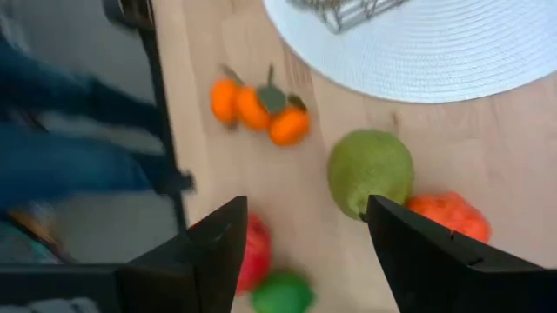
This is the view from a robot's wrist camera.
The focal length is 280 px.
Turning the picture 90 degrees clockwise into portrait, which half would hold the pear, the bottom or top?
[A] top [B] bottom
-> B
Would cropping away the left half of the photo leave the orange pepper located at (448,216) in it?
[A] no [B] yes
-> B
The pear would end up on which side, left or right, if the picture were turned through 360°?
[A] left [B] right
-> B
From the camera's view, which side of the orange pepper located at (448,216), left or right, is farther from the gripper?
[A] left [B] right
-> B
